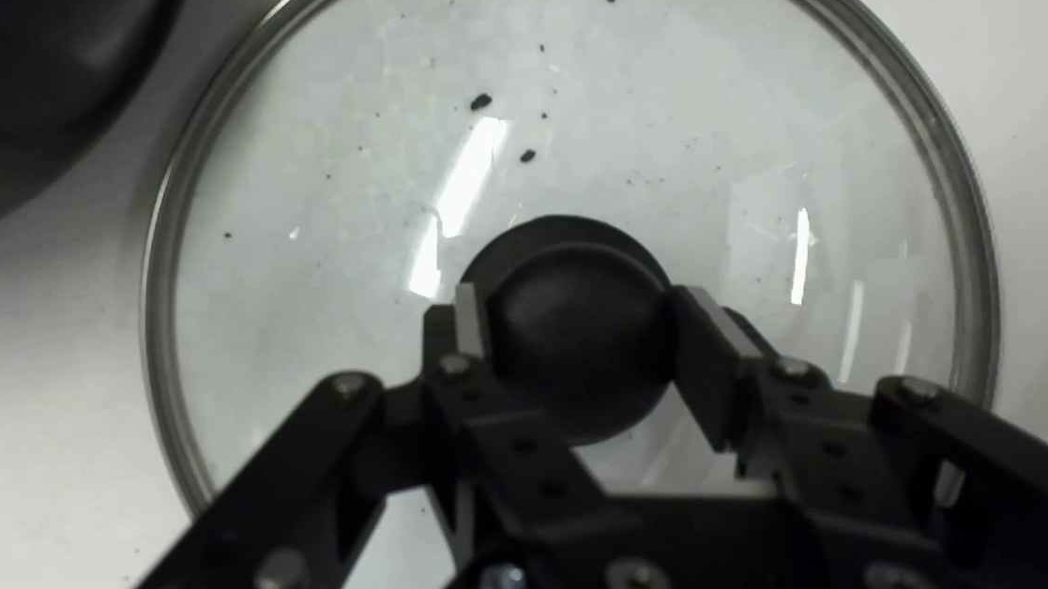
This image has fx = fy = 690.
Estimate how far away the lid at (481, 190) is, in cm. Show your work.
Actual size ≈ 24.5 cm
Endpoints: (150, 235), (952, 127)
Size in the image = √((952 - 150)² + (235 - 127)²) = 809 px
Depth = focal length · actual size / size in the image = 690 · 24.5 / 809 = 20.9 cm
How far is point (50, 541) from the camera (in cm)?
23.1
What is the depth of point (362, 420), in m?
0.109
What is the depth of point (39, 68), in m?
0.159
